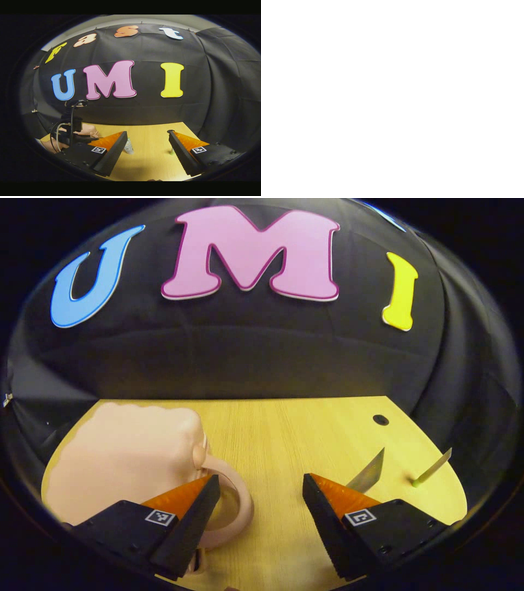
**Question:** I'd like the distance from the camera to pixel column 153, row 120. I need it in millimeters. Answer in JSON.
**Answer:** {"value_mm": 636}

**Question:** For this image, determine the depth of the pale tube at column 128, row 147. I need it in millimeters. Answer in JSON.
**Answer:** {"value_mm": 336}

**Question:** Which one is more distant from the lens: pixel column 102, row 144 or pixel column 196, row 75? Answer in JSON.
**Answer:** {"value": "pixel column 196, row 75"}

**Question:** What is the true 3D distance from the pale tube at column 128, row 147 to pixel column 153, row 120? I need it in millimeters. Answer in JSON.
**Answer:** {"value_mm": 361}

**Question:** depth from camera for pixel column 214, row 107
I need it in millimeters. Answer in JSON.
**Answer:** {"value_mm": 499}

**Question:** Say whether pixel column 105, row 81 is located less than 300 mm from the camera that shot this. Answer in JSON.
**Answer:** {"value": false}

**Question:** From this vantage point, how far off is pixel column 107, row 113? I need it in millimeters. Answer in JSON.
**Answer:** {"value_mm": 640}

